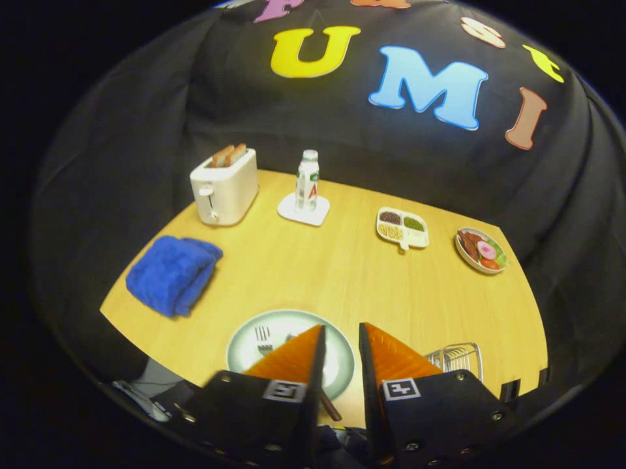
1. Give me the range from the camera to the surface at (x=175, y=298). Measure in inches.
That's 11.0 inches.
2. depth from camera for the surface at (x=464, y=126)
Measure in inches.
I'd estimate 17.8 inches.
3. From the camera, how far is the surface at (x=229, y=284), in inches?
About 15.0 inches from the camera.
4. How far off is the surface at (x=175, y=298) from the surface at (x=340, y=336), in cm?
28.6 centimetres
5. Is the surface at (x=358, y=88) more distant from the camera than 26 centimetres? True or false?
true
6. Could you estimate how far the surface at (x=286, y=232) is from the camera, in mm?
526 millimetres or so.
